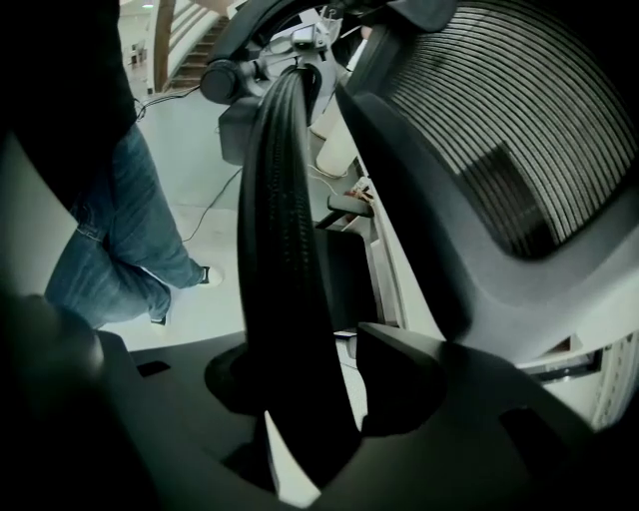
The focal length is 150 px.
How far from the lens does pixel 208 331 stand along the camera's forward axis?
2.384ft

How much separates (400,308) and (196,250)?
1.210 meters

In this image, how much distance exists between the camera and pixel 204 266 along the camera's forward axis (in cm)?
82.1

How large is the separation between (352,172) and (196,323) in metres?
1.709

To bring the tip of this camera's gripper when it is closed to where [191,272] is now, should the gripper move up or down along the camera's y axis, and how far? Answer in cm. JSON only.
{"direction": "down", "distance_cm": 6.0}

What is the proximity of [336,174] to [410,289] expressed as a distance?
1063 mm

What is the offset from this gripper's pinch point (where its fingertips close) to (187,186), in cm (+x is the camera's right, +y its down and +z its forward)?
(-84.3, -46.9, 61.3)

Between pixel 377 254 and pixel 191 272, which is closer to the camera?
pixel 191 272

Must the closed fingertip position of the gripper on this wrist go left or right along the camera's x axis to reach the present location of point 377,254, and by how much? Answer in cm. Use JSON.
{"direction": "right", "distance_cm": 40.8}

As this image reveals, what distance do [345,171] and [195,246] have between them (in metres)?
1.317

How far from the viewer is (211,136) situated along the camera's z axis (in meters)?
0.876

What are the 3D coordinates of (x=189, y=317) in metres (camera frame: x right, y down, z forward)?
(-0.808, 0.402, 0.700)

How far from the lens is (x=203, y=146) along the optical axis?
0.829 metres

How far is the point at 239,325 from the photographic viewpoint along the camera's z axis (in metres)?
0.823

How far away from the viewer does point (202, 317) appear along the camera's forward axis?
2.421ft

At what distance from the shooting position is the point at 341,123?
2.928ft

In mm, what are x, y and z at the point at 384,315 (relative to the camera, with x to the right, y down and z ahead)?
(406, 414, 893)

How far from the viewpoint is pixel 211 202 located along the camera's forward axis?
76.8 centimetres

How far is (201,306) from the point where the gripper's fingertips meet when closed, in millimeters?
1025

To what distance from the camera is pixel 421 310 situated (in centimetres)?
52.8

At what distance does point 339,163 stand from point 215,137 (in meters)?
1.048

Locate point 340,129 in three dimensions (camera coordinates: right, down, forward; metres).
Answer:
(0.139, -0.900, 0.925)

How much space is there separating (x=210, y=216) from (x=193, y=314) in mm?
625
